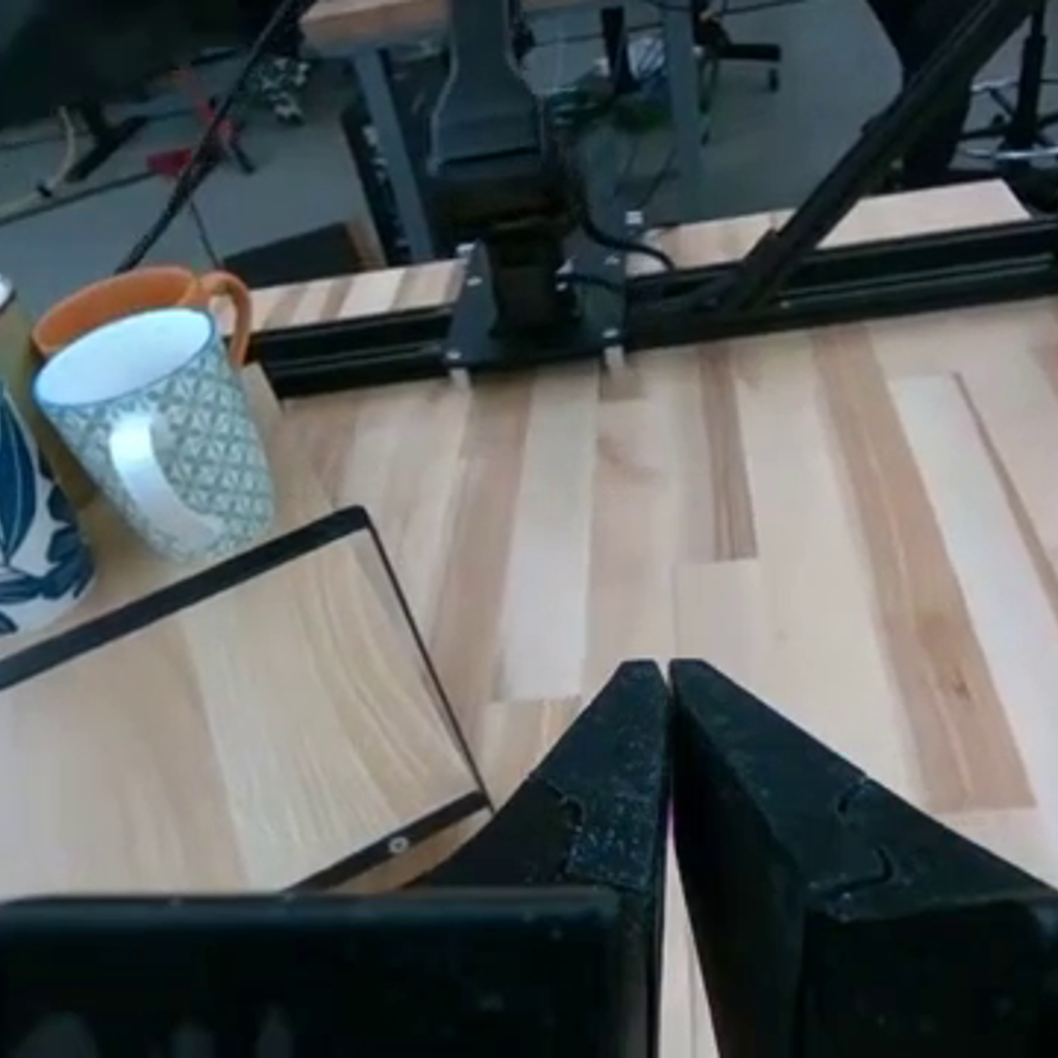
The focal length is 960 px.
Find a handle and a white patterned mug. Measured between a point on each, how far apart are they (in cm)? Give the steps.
Handle: pixel (177, 518), depth: about 44.2 cm
White patterned mug: pixel (139, 392), depth: about 40.8 cm
Offset across the image: about 5.4 cm
Depth offset = 44.2 - 40.8 = 3.4 cm
Straight-line distance = sqrt(offset across the image^2 + depth offset^2) = sqrt(5.4^2 + 3.4^2) = 6.4 cm
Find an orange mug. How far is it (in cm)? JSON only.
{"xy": [151, 289], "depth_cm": 50.2}
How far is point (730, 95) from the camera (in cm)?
328.6
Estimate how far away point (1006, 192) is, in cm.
70.4
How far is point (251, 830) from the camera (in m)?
0.353
